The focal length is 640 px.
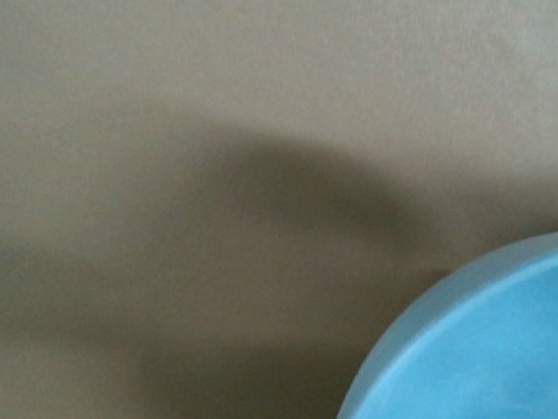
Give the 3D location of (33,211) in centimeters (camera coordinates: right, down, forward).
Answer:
(-8.8, 0.2, 24.5)

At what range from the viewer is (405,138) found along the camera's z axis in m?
0.250

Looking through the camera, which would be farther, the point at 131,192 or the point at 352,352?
the point at 352,352

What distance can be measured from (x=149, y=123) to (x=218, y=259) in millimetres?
57

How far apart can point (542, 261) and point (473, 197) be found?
152 millimetres

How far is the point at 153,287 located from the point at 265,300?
0.147 feet

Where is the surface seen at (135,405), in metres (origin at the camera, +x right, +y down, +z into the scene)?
(-0.060, 0.082, 0.270)

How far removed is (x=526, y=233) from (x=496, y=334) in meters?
0.116

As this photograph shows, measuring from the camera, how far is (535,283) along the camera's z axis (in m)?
0.155

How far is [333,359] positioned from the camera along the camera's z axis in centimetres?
27.4

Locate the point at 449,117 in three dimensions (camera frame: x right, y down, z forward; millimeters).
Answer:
(68, -37, 249)

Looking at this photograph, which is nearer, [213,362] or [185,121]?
[185,121]

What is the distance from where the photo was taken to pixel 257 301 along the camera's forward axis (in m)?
0.263

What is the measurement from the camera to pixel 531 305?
6.24 inches

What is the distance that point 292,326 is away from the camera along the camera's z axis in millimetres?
268

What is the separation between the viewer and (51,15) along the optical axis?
0.228 meters

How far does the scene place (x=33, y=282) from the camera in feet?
0.827

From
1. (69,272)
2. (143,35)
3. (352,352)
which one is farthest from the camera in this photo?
(352,352)

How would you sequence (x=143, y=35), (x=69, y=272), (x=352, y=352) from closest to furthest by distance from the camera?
(x=143, y=35) → (x=69, y=272) → (x=352, y=352)

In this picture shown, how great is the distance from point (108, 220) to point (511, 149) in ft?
0.530

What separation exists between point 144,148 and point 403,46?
0.337 ft

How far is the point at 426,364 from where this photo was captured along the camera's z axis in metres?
0.164
